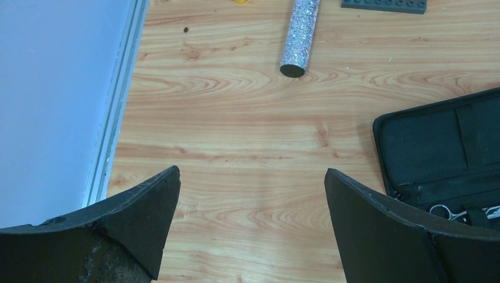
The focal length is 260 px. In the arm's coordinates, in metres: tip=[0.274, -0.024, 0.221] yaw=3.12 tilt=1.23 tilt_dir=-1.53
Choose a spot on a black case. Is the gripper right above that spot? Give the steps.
Black case: at (438, 138)
Where the gripper would land: (276, 207)
Gap right in the image: about 0.206 m
Gap up in the image: about 0.080 m
Image right, in the arm's axes = (cos(yaw), sin(yaw)) = (cos(3.12), sin(3.12)) = (-1.000, 0.022)
Image up, in the arm's axes = (-sin(yaw), cos(yaw)) = (-0.022, -1.000)
Move = gap right * image right + gap up * image up = 0.206 * (-1.000, 0.022) + 0.080 * (-0.022, -1.000) = (-0.208, -0.075) m
Goal = tip + move = (0.274, -0.024) + (-0.208, -0.075) = (0.066, -0.099) m
Distance to move = sqrt((-0.208)^2 + (-0.075)^2) = 0.221 m
Lined up (within 0.02 m)? 0.221 >= 0.02, so no
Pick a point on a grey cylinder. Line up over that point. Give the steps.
Grey cylinder: at (294, 59)
Where the gripper would land: (276, 207)
Gap right in the image: about 0.034 m
Gap up in the image: about 0.204 m
Image right, in the arm's axes = (cos(yaw), sin(yaw)) = (cos(3.12), sin(3.12)) = (-1.000, 0.022)
Image up, in the arm's axes = (-sin(yaw), cos(yaw)) = (-0.022, -1.000)
Move = gap right * image right + gap up * image up = 0.034 * (-1.000, 0.022) + 0.204 * (-0.022, -1.000) = (-0.038, -0.203) m
Goal = tip + move = (0.274, -0.024) + (-0.038, -0.203) = (0.236, -0.227) m
Distance to move = sqrt((-0.038)^2 + (-0.203)^2) = 0.207 m
Already lined up (within 0.02 m)? 0.207 >= 0.02, so no
